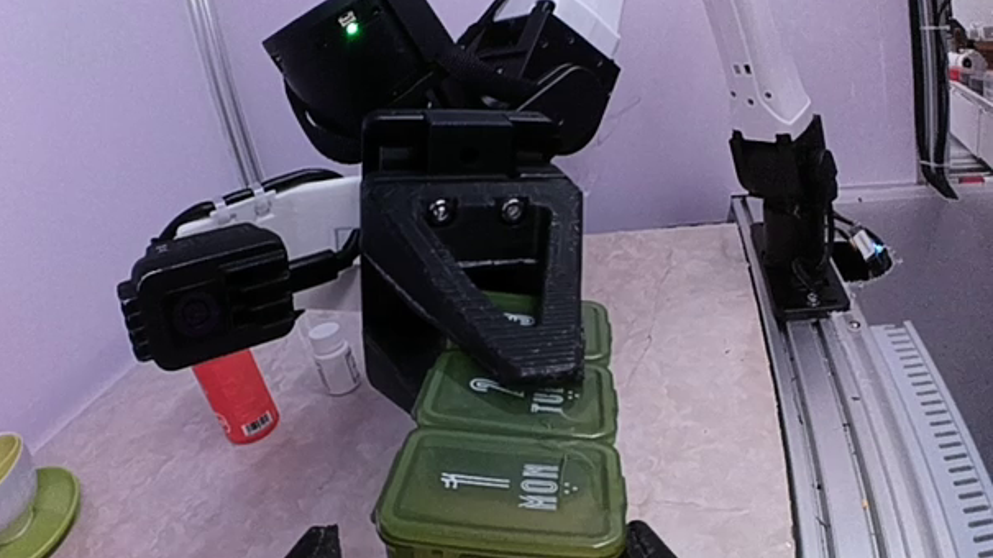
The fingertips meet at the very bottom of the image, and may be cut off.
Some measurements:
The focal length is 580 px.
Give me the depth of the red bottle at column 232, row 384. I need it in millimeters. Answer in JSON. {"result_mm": 444}
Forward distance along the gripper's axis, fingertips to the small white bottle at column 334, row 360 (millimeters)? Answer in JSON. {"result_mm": 342}
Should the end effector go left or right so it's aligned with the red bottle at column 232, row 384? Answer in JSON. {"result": "left"}
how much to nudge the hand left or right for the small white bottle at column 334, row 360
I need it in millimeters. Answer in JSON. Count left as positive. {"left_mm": 117}
